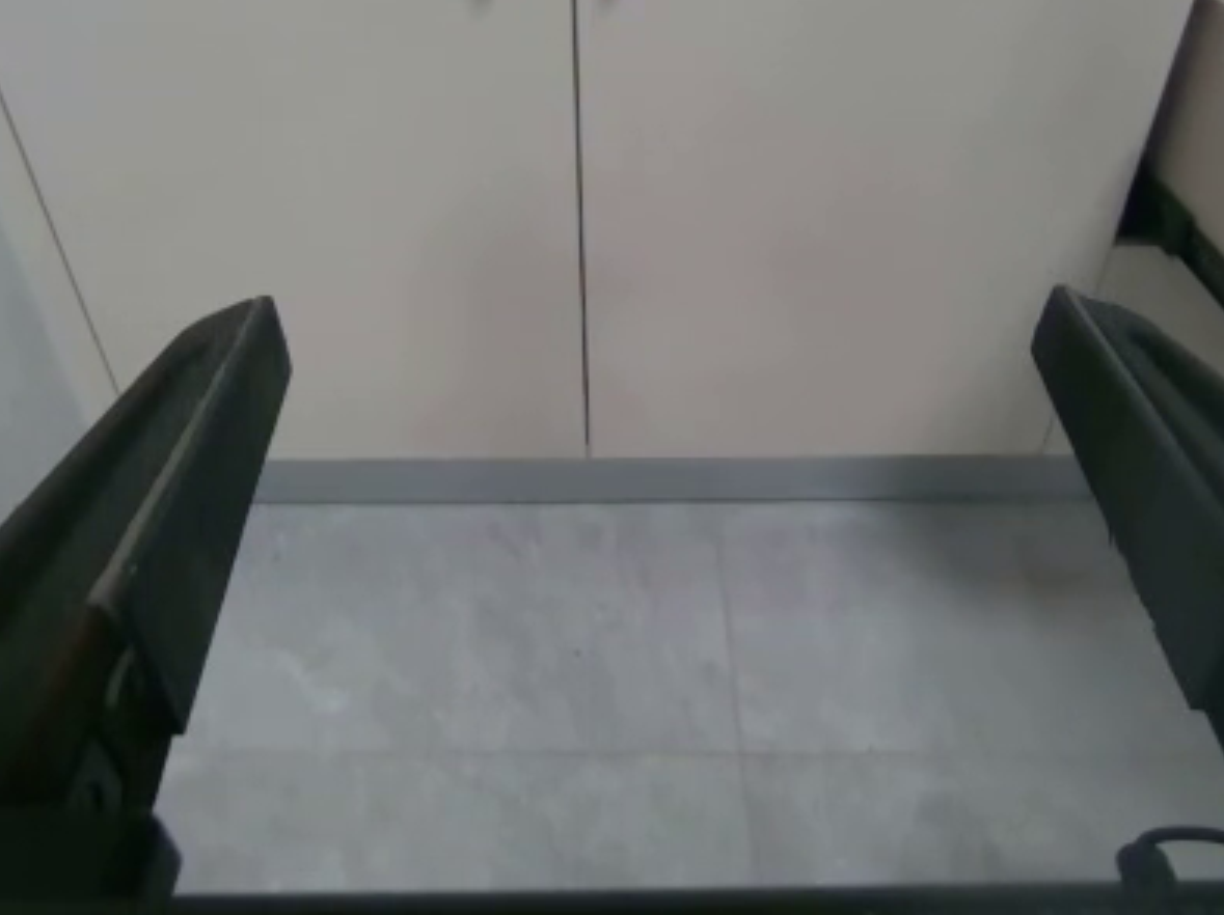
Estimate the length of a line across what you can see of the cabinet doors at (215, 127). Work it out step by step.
Physical size: about 40.1 cm
Edge pixels: (17, 127), (574, 127)
Size in pixels = 574 - 17 = 557 px
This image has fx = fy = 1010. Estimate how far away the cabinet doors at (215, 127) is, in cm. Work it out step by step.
Depth = focal length * physical size / size in pixels = 1010 * 40.1 / 557 = 72.7 cm
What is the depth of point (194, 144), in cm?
72.8
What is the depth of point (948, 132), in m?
0.728
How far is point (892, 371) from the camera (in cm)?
87.6
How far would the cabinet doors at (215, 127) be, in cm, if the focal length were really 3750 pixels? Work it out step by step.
Depth = focal length * physical size / size in pixels = 3750 * 40.1 / 557 = 270.0 cm
